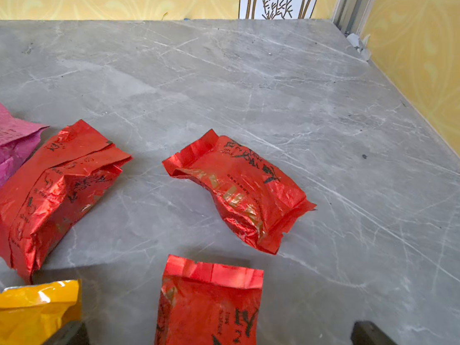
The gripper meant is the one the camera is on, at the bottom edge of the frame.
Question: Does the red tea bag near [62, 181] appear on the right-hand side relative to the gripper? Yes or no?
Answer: No

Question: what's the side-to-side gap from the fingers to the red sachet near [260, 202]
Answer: Around 2.9 centimeters to the right.

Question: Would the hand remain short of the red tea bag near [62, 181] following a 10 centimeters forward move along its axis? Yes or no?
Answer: No

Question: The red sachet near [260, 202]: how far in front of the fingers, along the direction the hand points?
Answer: About 8.9 centimeters.

